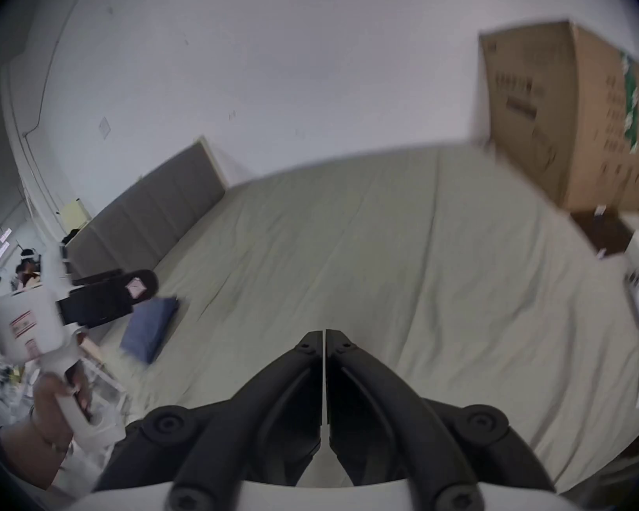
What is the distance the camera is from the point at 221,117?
999 millimetres

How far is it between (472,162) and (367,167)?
0.425 metres

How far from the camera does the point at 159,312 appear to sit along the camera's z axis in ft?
1.637

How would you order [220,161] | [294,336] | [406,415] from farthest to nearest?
[220,161], [294,336], [406,415]

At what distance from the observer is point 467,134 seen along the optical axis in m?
0.776

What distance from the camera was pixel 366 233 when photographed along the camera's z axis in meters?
0.548

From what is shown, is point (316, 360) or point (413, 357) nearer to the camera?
point (316, 360)

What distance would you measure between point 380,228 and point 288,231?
27.9 cm

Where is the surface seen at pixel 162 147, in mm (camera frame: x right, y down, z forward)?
(-1150, -761, 1220)

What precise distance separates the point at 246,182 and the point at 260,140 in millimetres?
297

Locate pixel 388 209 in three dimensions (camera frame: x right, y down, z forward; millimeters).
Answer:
(195, -128, 593)

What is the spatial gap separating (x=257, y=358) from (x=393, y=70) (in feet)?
3.608

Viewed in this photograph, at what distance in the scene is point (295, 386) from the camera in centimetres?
7.1

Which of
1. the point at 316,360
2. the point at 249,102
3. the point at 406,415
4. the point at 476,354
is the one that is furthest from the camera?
the point at 249,102

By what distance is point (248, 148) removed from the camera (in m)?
1.116

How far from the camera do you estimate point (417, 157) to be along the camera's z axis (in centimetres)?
79.3

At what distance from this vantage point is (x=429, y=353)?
299mm

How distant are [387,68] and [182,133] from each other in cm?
125.9

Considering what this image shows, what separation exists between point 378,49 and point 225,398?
1.220 m

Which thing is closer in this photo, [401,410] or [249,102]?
[401,410]

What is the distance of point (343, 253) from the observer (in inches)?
20.54

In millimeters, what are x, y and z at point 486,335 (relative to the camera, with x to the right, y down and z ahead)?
(265, 133, 277)

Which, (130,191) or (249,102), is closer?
(130,191)
